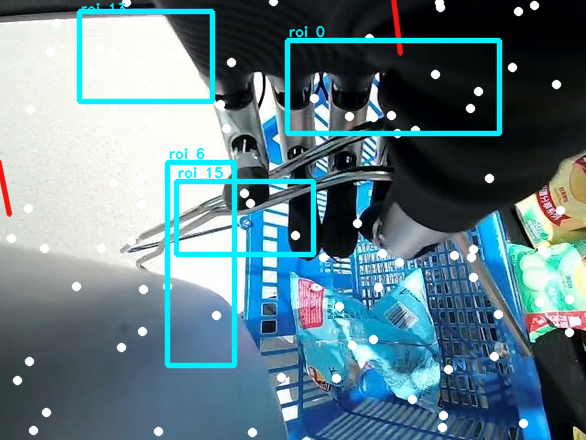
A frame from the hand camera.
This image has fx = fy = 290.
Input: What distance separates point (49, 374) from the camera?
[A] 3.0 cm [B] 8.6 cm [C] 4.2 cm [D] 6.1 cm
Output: B
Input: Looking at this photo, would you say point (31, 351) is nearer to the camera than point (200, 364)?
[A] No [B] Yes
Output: B
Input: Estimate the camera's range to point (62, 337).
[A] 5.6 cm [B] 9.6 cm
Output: B
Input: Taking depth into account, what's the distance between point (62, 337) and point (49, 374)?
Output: 1.3 cm
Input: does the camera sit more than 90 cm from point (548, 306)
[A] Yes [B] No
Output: B
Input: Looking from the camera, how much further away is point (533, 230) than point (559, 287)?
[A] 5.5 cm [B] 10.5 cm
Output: A
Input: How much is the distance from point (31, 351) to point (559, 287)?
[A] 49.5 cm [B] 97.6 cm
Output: A
